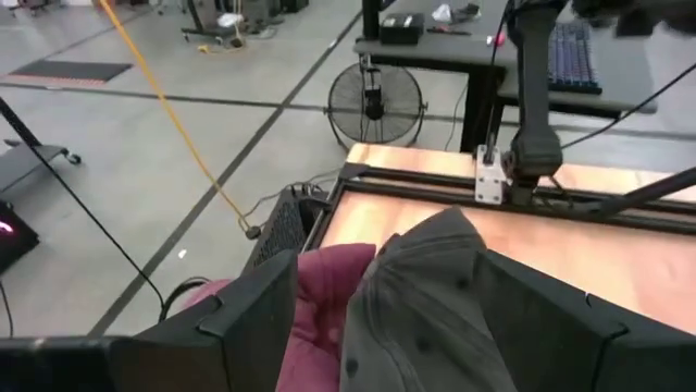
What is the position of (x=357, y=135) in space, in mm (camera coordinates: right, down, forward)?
(41, -405, 2235)

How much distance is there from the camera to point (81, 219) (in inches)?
85.52

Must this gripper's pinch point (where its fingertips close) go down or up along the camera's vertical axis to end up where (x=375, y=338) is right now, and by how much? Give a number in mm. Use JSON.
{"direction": "down", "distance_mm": 81}

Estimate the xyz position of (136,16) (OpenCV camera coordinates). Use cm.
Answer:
(-310.6, -264.5, 505.0)

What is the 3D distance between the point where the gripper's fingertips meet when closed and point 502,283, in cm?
3.5

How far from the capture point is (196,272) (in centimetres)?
178.4

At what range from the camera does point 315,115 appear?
2.738m

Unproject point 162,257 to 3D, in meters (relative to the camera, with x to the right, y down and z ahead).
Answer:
(-1.009, 0.310, 1.877)

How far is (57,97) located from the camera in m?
3.455

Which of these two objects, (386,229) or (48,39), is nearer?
(386,229)

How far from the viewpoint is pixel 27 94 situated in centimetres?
358.1

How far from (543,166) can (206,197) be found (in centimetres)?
200.0

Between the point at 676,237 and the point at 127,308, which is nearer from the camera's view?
the point at 676,237

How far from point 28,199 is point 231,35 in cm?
262.8

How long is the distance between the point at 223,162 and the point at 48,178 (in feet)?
4.303

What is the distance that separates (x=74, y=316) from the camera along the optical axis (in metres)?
1.678

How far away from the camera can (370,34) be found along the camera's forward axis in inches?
41.10

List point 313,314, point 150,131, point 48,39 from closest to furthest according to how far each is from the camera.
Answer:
point 313,314, point 150,131, point 48,39

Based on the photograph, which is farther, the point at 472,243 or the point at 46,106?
the point at 46,106

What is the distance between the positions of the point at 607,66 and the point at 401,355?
3.337ft

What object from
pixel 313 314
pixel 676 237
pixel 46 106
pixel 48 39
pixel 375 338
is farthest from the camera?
pixel 48 39

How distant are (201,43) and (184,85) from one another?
1.087 metres

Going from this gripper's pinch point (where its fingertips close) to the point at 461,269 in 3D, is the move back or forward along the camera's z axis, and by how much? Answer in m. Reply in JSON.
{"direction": "forward", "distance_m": 0.152}

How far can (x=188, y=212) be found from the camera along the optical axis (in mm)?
2112

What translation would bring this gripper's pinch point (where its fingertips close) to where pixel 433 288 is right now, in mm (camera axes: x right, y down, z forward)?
(51, 47, 152)

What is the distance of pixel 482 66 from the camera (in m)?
0.911

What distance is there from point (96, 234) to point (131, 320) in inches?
28.43
